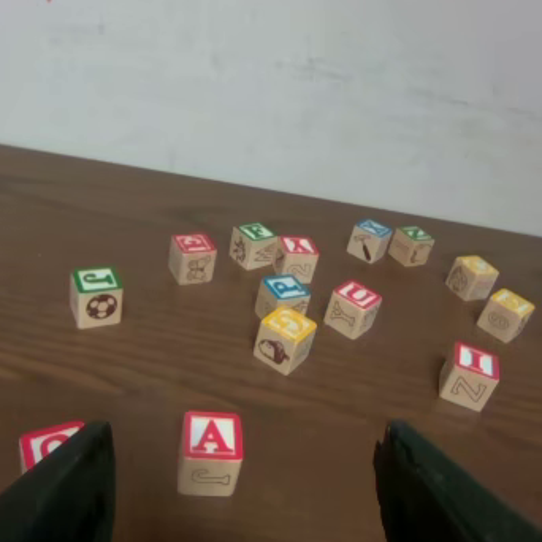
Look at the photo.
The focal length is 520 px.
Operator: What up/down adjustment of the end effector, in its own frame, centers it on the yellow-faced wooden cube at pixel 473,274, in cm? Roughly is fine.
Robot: The gripper should go 14 cm down.
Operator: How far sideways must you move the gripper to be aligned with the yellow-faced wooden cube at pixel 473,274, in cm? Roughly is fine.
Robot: I'd say 21 cm to the right.
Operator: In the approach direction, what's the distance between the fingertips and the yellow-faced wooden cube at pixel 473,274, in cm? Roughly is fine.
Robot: Approx. 35 cm.
